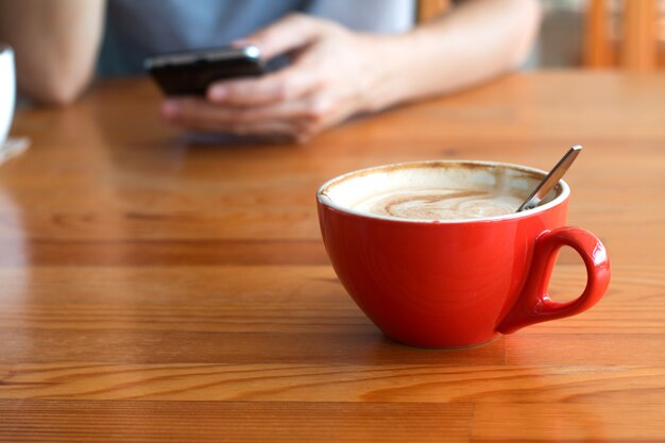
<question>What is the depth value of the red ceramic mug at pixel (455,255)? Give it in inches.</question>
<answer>Close to 23.1 in.</answer>
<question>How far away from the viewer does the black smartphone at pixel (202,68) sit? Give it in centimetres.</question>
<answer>I'd say 100.2 cm.</answer>
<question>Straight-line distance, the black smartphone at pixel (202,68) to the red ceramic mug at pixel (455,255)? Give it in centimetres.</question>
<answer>Best guess: 46.1 cm.</answer>
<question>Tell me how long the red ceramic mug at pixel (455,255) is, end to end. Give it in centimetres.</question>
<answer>I make the red ceramic mug at pixel (455,255) about 12.8 cm.</answer>
